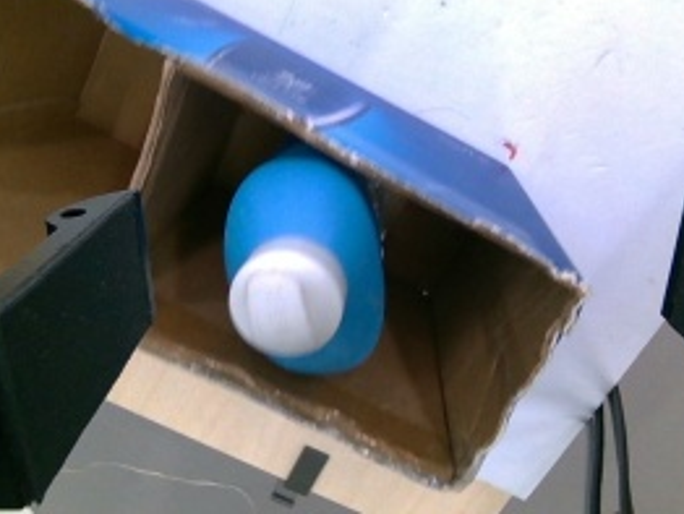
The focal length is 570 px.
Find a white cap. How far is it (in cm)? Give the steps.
Pixel: (304, 270)
Endpoints: (250, 344), (329, 251)
Size in the image = √((329 - 250)² + (344 - 251)²) = 122 px
True size ≈ 3.4 cm
Depth = focal length · true size / size in the image = 570 · 3.4 / 122 = 15.9 cm
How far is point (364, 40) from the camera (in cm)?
32.6
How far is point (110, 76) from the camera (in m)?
0.339
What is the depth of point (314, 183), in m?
0.176
